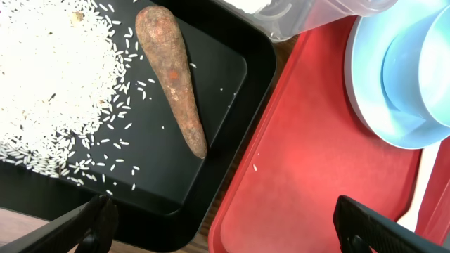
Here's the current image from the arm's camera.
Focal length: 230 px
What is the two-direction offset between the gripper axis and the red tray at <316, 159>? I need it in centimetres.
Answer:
Aligning the claw with the red tray at <316, 159> in the gripper frame takes 9.9 centimeters right and 6.6 centimeters down.
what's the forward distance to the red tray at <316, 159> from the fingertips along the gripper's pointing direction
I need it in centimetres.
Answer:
The approach-axis offset between the TCP and the red tray at <316, 159> is 13.3 centimeters.
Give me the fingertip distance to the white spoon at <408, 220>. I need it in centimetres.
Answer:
From the end effector fingertips to the white spoon at <408, 220> it is 30.0 centimeters.
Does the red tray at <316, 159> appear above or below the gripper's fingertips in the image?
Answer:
In the image, the red tray at <316, 159> is above the gripper's fingertips.
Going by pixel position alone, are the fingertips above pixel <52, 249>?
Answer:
Yes.
